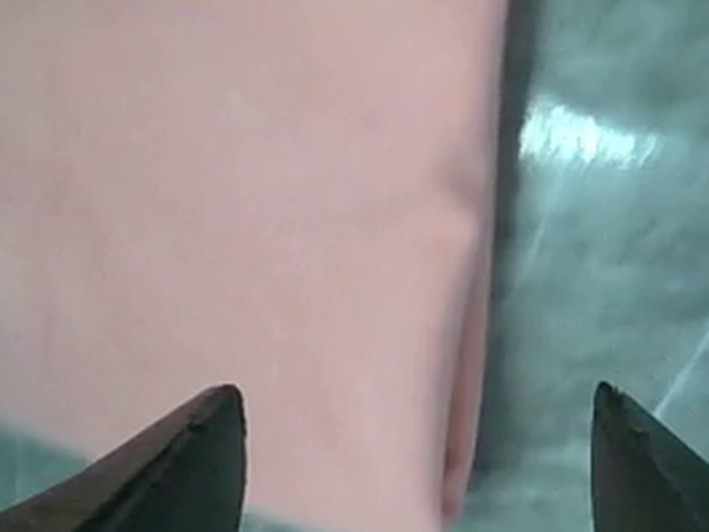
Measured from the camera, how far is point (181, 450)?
0.392 feet

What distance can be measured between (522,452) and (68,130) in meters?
0.12

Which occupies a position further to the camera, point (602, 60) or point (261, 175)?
point (261, 175)

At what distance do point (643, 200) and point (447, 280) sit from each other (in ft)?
0.14

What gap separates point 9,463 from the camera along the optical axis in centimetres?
32.2

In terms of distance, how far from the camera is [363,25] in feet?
0.67

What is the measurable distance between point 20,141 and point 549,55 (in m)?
0.12

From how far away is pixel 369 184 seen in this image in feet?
0.70

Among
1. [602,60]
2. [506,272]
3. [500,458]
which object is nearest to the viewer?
[602,60]

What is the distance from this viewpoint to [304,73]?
0.21 metres

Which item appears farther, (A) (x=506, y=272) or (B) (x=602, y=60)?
(A) (x=506, y=272)

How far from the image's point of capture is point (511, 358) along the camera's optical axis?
0.752 feet

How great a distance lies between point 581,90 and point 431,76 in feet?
0.09

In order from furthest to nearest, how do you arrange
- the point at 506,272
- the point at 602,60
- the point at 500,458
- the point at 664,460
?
the point at 500,458 > the point at 506,272 > the point at 602,60 > the point at 664,460

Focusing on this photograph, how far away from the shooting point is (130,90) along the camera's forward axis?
230 mm

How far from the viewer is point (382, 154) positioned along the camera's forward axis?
8.26 inches

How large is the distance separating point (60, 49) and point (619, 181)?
121 millimetres

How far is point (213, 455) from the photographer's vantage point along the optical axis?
0.13 meters

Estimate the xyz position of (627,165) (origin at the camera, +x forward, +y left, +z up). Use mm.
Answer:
(199, -52, 19)

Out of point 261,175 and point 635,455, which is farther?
point 261,175

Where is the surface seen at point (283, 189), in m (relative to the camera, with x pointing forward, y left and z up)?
(0.223, 0.014, 0.016)

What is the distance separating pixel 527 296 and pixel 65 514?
138 mm

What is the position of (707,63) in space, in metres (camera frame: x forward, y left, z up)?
(0.185, -0.063, 0.036)
